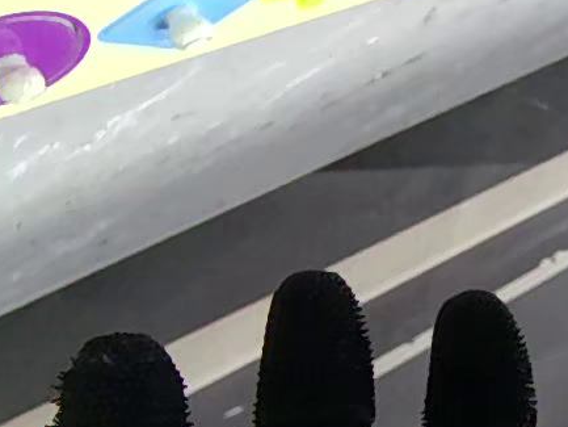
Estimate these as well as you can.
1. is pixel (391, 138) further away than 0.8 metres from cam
no
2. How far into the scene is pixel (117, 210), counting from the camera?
45.1 centimetres
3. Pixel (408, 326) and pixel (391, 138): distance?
15.8 centimetres
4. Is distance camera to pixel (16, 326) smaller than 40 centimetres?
no
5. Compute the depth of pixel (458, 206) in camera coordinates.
61.8 centimetres
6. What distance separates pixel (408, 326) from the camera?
58.7 centimetres
